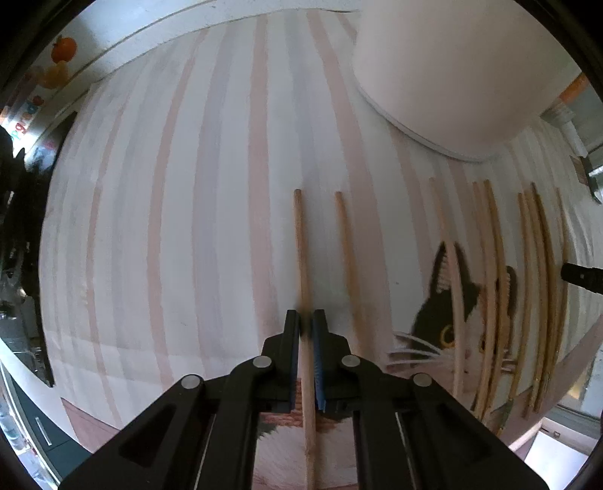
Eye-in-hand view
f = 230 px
Prompt: Of pixel column 282, row 347 and pixel column 257, row 314, which sits deeper in the scene?
Response: Pixel column 257, row 314 sits farther back.

Prompt: Of pixel column 132, row 377 and pixel column 275, row 379, which sits deeper in the scene?
Response: Pixel column 132, row 377 sits farther back.

Prompt: Could you check if pixel column 200, row 363 is closer to the camera than 0.2 meters? Answer yes or no.
Response: Yes.

Prompt: What's the depth to pixel column 327, row 220? Answer in meters.
Response: Around 0.12 meters.

Prompt: Is pixel column 263, row 179 at less than 0.09 meters from the camera? Answer yes or no.
Response: No.

